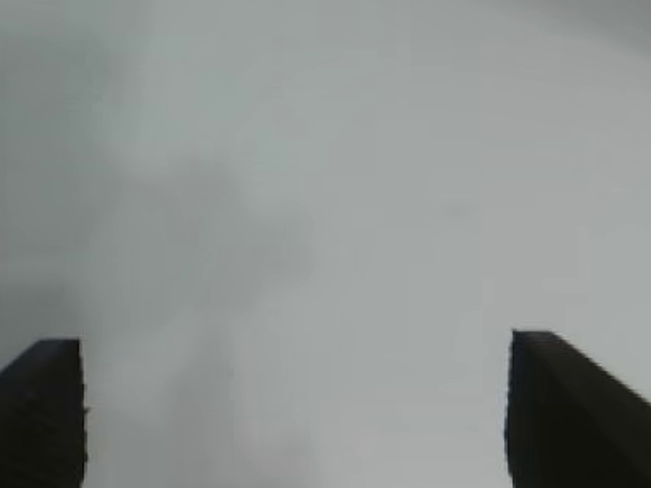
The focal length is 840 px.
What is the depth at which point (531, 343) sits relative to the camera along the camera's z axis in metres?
0.11

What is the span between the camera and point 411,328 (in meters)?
0.34

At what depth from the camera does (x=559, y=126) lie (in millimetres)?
391

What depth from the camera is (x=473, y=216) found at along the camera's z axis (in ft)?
1.20

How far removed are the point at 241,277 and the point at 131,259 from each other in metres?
0.05

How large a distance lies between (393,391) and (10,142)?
207mm

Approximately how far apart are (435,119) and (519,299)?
97 millimetres

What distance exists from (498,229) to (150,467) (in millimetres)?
169

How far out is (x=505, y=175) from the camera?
1.234 feet

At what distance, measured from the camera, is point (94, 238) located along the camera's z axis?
35.6 centimetres

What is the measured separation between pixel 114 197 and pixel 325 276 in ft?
0.33

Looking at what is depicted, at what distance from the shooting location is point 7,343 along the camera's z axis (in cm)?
33.1

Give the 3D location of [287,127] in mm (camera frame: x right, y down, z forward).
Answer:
(-17, -54, 387)

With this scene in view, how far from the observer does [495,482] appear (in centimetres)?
30.8

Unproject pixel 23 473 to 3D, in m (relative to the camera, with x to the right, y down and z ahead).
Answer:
(-0.035, 0.027, 0.100)

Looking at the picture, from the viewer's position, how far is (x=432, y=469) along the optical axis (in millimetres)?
309

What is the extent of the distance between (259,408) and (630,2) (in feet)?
0.93

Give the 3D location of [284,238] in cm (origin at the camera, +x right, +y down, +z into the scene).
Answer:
(-1.7, -0.2, 35.7)
